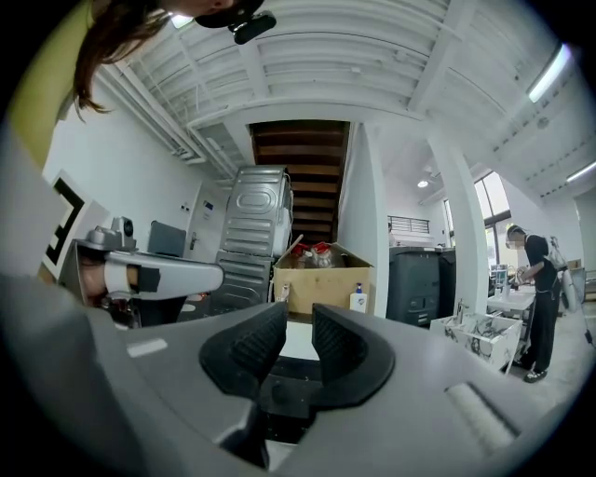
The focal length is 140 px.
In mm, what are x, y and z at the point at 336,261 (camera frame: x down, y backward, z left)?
(189, -1016, -272)

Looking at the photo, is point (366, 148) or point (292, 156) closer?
point (366, 148)

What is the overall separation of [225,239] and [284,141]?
1504 mm

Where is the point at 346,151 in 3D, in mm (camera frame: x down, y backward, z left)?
(-1164, -1714, -644)

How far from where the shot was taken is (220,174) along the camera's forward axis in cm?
260.5

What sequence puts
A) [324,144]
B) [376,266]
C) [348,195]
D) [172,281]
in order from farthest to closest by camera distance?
[348,195]
[324,144]
[376,266]
[172,281]

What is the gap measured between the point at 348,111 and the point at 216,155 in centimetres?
199.3

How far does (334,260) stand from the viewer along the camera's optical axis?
39.79 inches

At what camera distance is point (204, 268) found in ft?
0.367

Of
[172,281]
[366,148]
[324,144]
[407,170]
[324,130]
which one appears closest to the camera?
[172,281]

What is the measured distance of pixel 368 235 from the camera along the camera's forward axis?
1.167 meters

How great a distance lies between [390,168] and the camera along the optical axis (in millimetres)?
2342

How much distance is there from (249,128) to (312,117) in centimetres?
80.5

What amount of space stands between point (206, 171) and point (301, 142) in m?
2.081

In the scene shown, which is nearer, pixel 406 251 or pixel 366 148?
pixel 406 251

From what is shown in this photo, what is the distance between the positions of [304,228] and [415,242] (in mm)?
3164

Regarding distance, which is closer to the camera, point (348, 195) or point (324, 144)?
point (324, 144)

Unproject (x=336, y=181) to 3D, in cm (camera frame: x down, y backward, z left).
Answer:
(-83.6, -203.2, -55.9)

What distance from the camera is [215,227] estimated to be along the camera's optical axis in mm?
2917

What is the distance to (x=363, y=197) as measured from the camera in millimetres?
1343

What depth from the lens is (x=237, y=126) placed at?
1391mm

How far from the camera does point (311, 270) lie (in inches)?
29.25

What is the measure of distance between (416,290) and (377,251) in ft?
1.741
